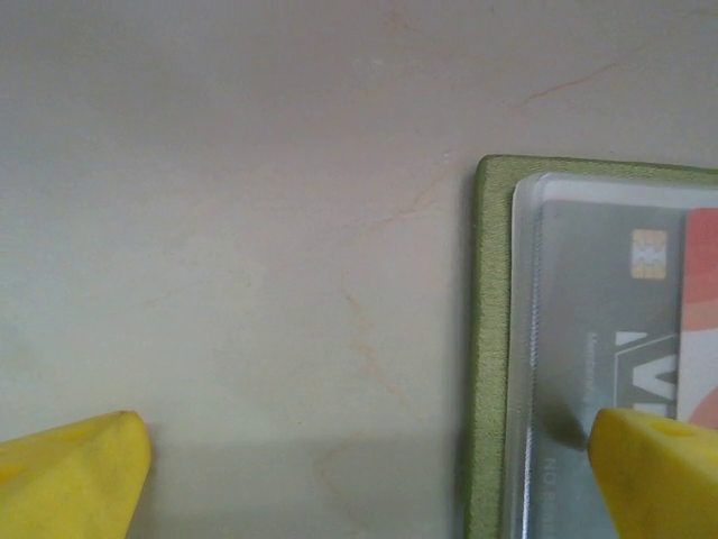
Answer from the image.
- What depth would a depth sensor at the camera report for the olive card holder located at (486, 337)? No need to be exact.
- 10 centimetres.
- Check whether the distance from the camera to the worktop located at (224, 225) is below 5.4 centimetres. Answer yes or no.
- No.
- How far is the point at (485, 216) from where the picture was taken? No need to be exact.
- 10 centimetres.
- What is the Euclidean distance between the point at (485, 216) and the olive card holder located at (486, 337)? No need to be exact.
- 3 centimetres.
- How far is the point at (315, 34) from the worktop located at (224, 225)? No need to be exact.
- 5 centimetres.
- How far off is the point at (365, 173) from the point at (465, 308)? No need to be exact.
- 4 centimetres.
